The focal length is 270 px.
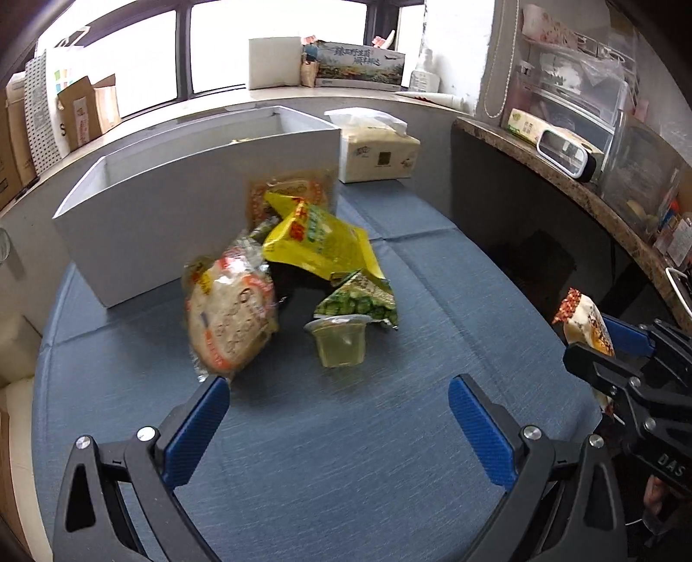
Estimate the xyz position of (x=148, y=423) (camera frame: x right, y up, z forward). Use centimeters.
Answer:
(-14.3, -9.2, 14.4)

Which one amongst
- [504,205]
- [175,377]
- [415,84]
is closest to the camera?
[175,377]

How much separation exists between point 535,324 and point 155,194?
38.6 centimetres

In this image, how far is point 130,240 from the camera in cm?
17.8

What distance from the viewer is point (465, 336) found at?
21.7 centimetres

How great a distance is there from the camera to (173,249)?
212mm

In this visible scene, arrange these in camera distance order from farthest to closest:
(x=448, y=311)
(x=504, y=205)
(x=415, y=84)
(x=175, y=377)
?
(x=504, y=205) → (x=415, y=84) → (x=448, y=311) → (x=175, y=377)

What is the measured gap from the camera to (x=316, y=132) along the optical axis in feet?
0.679

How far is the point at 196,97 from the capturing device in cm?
61.8

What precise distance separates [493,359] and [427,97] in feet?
2.314

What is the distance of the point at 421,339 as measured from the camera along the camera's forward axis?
0.697 ft

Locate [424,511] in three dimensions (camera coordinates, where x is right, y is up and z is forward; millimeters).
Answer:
(53, -135, 124)

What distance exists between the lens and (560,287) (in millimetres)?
886

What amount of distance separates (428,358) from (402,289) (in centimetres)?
7.4

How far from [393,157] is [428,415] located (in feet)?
1.240

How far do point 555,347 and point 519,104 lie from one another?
0.696 m

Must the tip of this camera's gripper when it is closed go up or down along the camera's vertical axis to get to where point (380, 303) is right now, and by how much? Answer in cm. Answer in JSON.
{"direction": "up", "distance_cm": 3.2}

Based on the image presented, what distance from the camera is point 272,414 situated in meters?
0.165

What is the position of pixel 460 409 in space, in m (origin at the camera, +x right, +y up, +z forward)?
(0.050, -0.046, 0.097)

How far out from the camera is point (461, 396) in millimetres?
97

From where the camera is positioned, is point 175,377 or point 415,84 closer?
point 175,377

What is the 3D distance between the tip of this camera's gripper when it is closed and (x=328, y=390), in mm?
58

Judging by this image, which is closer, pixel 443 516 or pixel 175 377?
pixel 443 516

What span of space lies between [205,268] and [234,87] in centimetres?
89.5

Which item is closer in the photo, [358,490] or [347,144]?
[358,490]

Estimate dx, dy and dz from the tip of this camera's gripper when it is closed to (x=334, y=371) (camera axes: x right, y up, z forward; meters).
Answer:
(-0.005, -0.018, 0.060)

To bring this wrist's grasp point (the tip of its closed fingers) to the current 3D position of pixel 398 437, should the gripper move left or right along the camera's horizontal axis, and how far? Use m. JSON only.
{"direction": "right", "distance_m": 0.039}
